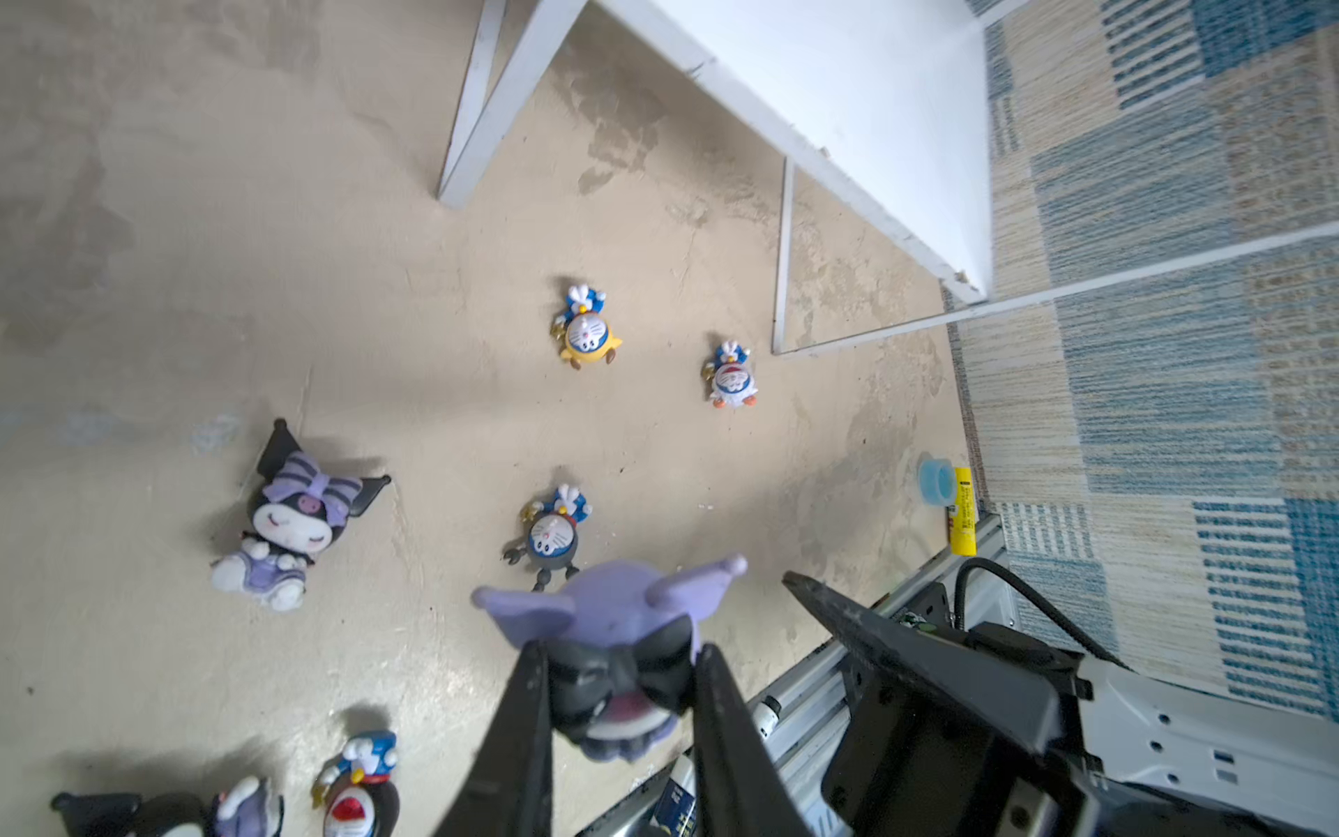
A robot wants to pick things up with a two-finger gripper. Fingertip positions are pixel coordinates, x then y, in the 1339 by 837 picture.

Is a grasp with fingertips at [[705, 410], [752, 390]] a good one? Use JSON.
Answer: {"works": true}

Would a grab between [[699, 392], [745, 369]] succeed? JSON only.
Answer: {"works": true}

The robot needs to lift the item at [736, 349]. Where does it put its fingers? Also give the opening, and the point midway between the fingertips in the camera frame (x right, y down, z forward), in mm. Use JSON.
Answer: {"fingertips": [[693, 402], [751, 366]], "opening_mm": 72, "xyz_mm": [63, -15, 366]}

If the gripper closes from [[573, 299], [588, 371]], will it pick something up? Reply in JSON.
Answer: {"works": false, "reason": "finger_hits_object"}

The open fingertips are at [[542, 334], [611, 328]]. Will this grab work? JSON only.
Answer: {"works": true}

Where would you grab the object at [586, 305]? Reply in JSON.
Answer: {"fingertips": [[547, 294], [612, 368]]}

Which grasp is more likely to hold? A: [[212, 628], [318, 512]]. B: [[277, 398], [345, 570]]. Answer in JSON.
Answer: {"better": "B", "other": "finger_hits_object"}

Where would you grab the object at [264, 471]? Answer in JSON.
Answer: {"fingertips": [[221, 493], [376, 538]]}

